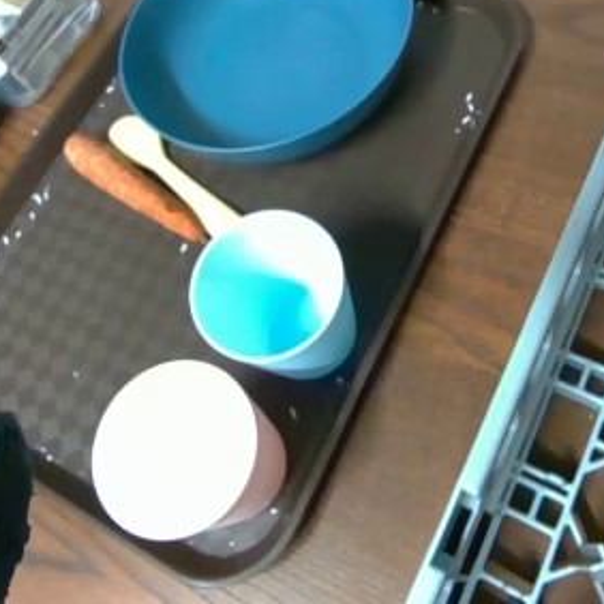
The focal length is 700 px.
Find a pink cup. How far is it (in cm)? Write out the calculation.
Pixel: (189, 463)
Edge pixels: (159, 364), (207, 527)
Apparent size = sqrt((207 - 159)^2 + (527 - 364)^2) = 170 px
Physical size ≈ 7.6 cm
Depth = focal length * physical size / apparent size = 700 * 7.6 / 170 = 31.3 cm
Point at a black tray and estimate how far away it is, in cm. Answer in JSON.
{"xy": [37, 333], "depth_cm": 44.6}
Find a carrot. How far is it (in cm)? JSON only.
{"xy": [99, 163], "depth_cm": 46.3}
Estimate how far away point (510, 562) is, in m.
0.330
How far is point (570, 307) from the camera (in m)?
0.328
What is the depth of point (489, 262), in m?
0.408
